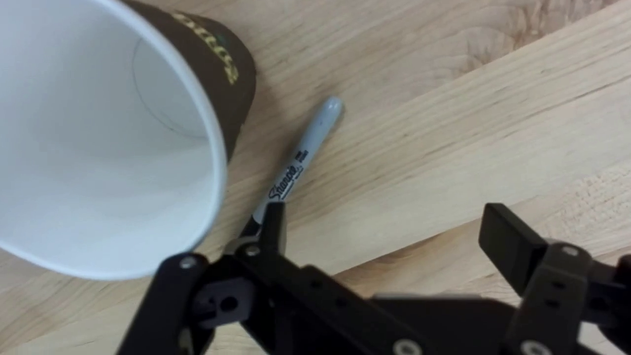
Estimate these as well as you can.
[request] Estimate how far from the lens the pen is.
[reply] about 0.203 m
